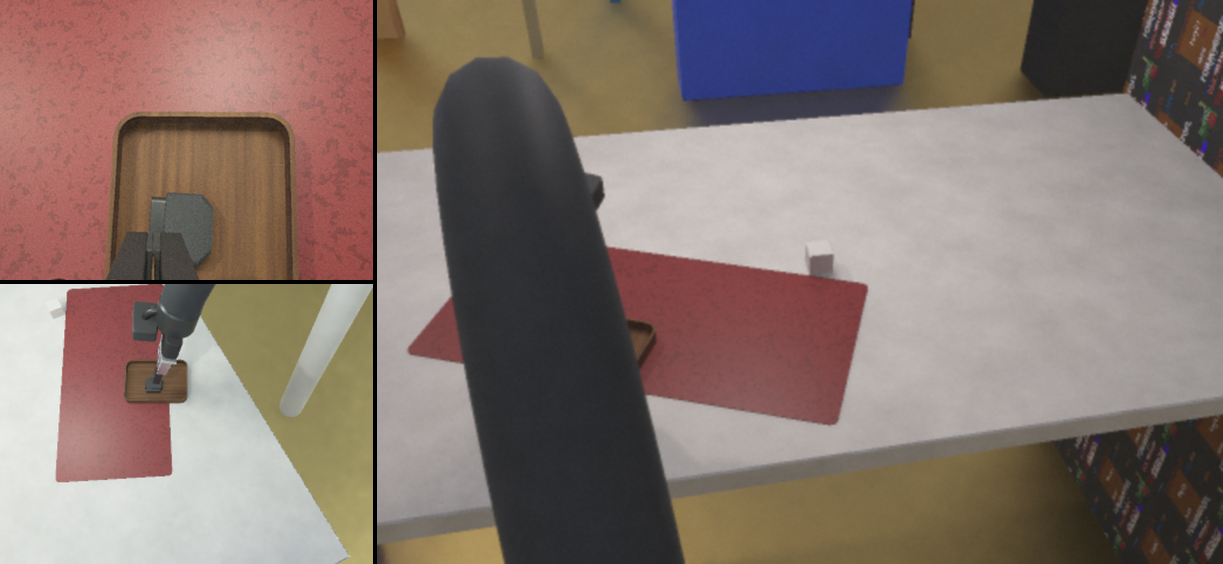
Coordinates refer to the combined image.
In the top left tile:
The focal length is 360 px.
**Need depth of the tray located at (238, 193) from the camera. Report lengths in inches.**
7.5 inches.

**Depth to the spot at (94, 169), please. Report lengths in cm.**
20.0 centimetres.

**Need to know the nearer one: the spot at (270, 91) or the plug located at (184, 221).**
The plug located at (184, 221).

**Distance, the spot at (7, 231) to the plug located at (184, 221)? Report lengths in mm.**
101 millimetres.

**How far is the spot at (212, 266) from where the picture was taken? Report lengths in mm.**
182 millimetres.

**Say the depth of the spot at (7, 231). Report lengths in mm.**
193 millimetres.

